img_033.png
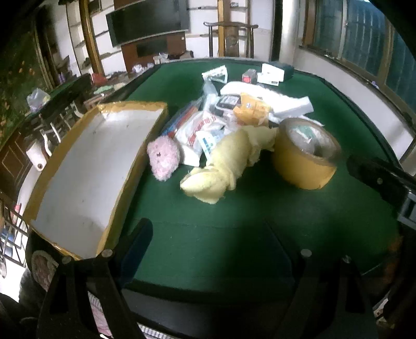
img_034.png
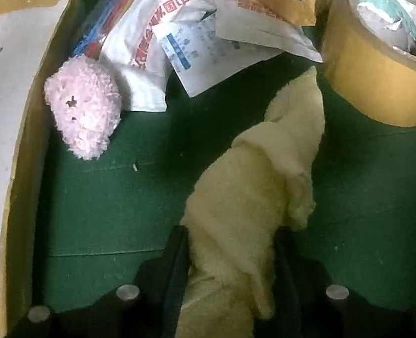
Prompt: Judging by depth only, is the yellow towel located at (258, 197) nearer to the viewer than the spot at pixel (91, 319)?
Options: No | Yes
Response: No

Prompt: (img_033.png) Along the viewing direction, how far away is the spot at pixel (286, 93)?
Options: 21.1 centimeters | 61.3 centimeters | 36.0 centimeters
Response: 36.0 centimeters

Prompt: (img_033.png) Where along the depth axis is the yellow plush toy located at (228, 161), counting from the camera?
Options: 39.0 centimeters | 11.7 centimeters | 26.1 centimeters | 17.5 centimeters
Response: 17.5 centimeters

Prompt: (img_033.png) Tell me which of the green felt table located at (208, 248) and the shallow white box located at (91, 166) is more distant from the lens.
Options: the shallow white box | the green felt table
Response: the shallow white box

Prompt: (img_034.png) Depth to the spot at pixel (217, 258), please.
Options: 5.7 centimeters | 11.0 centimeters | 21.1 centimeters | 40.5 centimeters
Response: 11.0 centimeters

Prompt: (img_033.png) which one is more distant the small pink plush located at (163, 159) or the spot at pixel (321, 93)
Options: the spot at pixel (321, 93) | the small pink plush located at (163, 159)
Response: the spot at pixel (321, 93)

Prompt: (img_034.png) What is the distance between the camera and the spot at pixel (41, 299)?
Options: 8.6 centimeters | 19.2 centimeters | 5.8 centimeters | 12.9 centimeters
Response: 12.9 centimeters

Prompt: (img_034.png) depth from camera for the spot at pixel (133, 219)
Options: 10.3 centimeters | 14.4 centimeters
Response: 14.4 centimeters

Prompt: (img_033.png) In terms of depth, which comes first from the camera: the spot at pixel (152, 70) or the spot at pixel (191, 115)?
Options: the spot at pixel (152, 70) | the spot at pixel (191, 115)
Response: the spot at pixel (191, 115)

